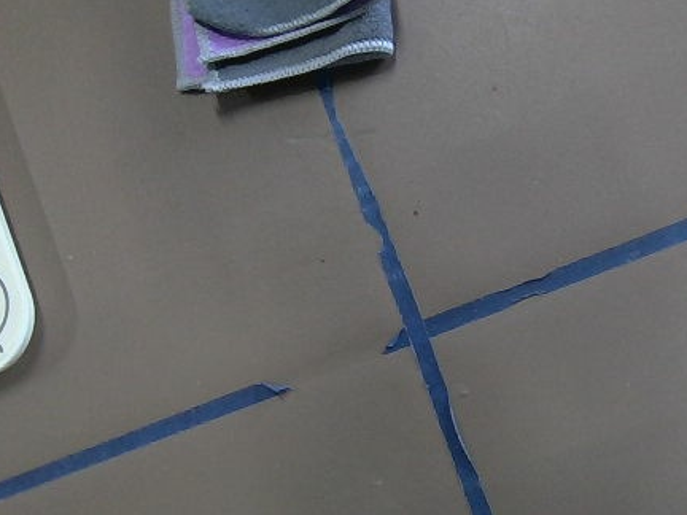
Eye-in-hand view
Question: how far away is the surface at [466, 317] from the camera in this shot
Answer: 14.4in

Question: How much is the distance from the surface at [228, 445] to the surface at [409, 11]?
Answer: 9.7in

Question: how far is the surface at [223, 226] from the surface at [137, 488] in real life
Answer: 5.9in

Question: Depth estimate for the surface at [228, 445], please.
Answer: 15.4in

